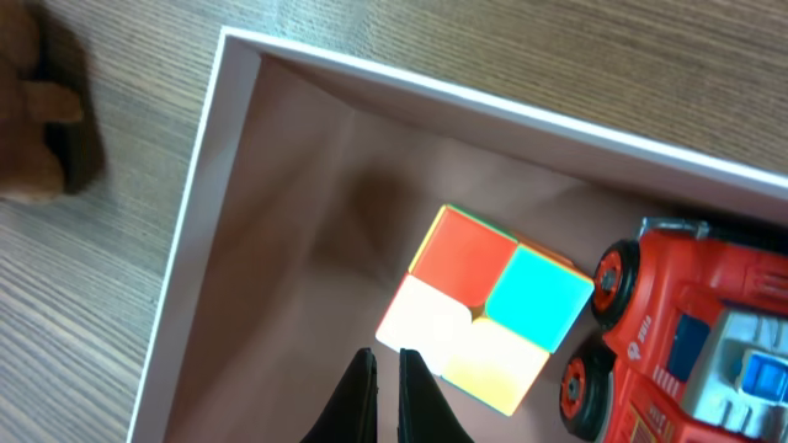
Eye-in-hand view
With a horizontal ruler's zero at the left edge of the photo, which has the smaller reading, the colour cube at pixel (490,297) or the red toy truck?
the colour cube
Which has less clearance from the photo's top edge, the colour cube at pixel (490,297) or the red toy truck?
the colour cube
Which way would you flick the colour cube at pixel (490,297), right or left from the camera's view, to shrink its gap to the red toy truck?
right
